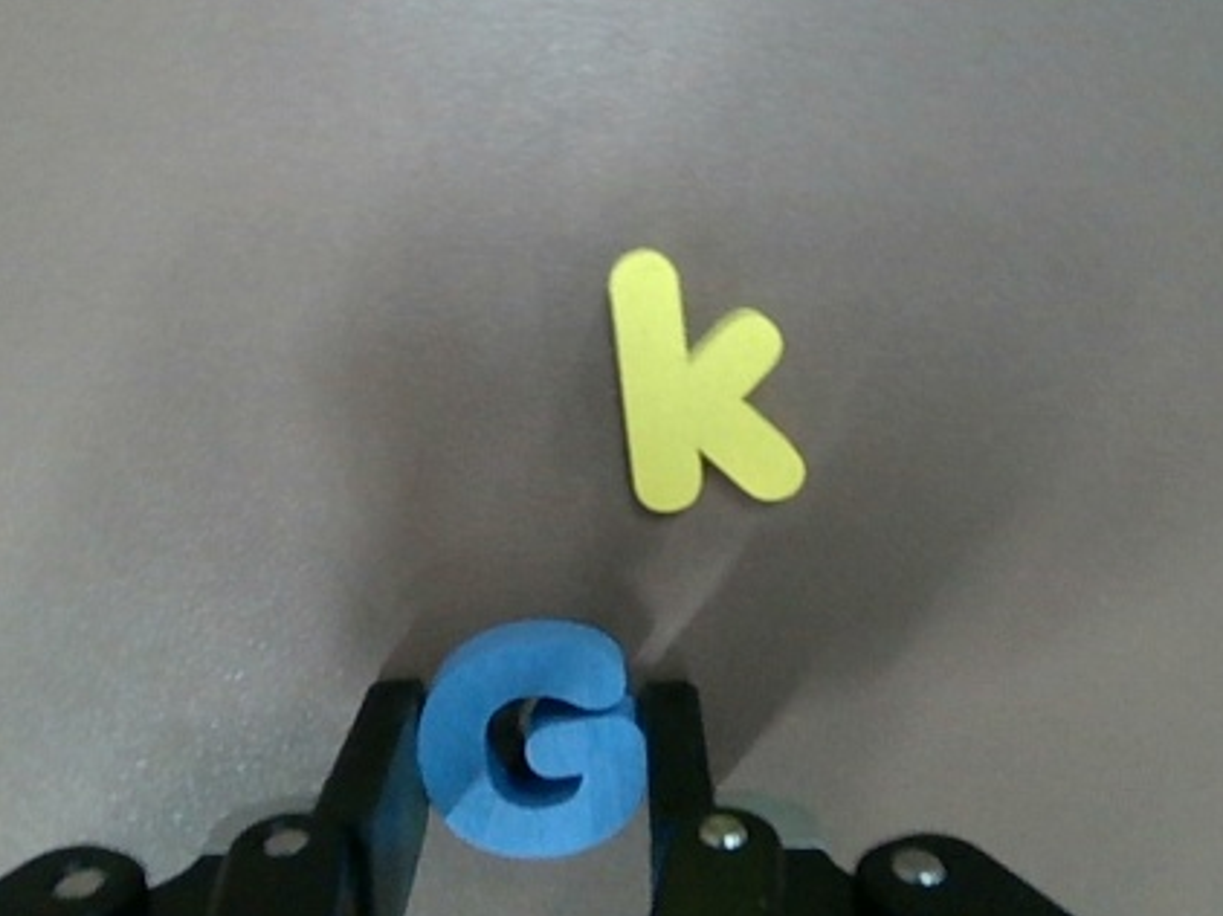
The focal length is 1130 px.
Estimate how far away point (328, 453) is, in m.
0.151
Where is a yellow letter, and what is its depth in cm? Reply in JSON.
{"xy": [688, 398], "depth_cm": 14.3}
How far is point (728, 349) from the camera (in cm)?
14.2
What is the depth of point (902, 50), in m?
0.145
